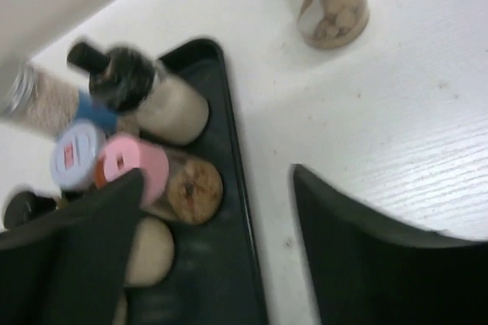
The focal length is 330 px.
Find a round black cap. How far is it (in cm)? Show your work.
Location: (84, 56)
Opposite edges: (70, 49), (106, 67)
Size in pixels = √((106 - 70)² + (67 - 49)²) = 40 px
Actual size ≈ 3.0 cm
Distance from the camera = focal length · actual size / size in pixels = 330 · 3.0 / 40 = 24.8 cm
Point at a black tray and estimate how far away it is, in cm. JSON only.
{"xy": [211, 289], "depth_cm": 28.7}
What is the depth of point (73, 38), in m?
0.564
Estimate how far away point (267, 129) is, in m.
0.315
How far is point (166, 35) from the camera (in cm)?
44.0
